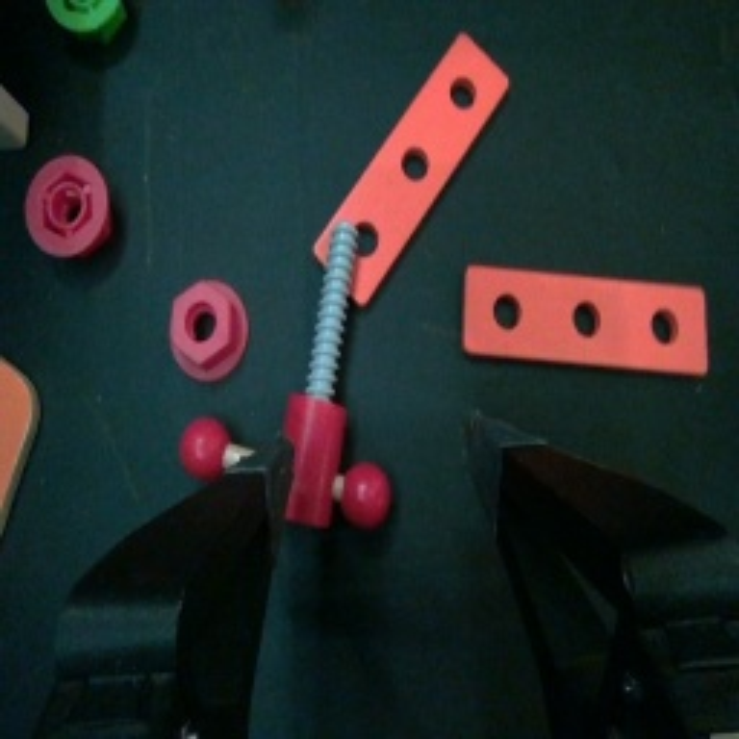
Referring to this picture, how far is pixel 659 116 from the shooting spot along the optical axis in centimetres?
19.2

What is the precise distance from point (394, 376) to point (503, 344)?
4.3 centimetres

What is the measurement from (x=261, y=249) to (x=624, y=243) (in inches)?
5.88

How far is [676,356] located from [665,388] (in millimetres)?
10

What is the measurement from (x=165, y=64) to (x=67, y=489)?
138 millimetres

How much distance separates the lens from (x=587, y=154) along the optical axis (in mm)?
191

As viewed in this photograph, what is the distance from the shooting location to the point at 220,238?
0.184 m

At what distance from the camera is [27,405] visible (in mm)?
170

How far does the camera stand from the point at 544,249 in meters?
0.186

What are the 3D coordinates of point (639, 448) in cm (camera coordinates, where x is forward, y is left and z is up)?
(17.5, -10.4, -2.2)

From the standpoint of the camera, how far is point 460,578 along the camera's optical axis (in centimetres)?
16.7

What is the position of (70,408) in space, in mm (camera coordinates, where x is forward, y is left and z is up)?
(173, 116, -10)

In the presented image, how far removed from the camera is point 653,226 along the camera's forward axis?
0.186 metres

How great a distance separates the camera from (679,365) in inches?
6.84

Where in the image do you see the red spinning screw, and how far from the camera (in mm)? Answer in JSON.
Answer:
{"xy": [313, 437], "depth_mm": 156}
